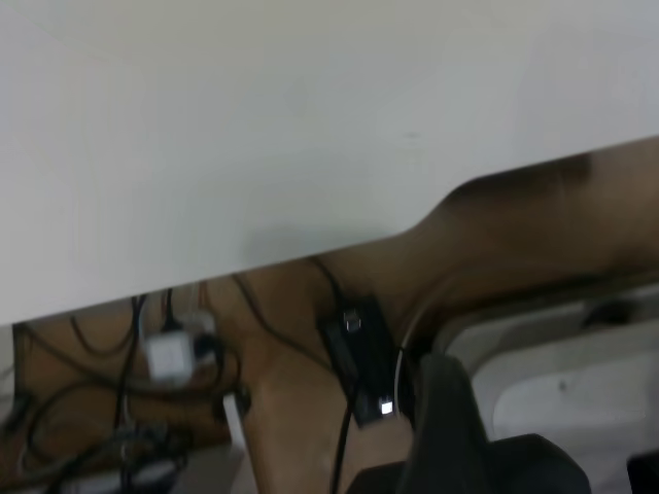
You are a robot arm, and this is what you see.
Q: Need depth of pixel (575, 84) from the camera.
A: Approximately 40.9 cm
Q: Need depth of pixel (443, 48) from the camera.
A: Approximately 40.9 cm
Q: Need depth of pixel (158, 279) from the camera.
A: Approximately 42.0 cm
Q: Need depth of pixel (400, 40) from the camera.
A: Approximately 40.9 cm
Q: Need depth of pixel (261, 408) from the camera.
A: Approximately 112.7 cm
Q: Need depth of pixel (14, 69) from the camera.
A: Approximately 41.3 cm
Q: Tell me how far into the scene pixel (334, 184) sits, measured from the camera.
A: Approximately 41.5 cm
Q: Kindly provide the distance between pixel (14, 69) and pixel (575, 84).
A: Approximately 36.2 cm
